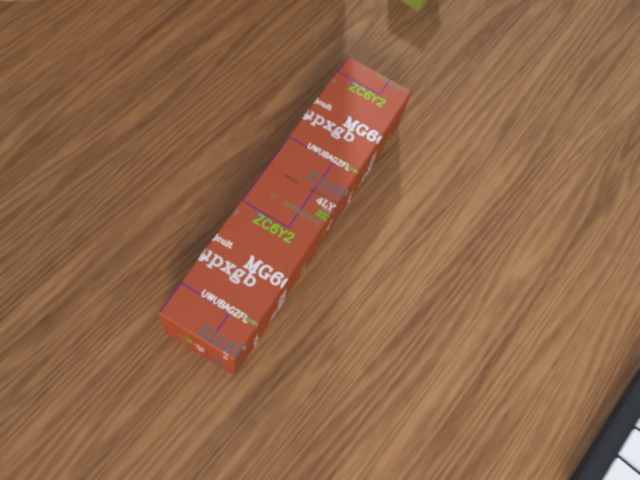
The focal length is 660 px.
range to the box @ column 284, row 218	34 cm.
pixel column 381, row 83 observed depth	39 cm.
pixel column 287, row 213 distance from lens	35 cm.
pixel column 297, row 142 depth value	36 cm.
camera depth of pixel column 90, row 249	37 cm.
